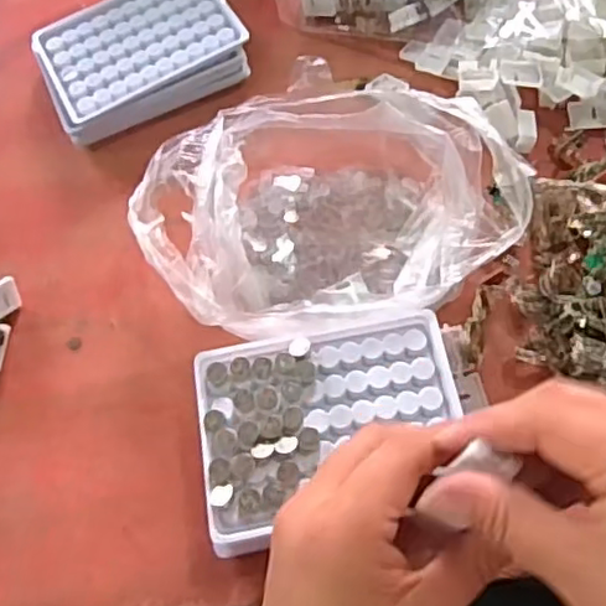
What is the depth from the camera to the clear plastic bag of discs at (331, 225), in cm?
43.3
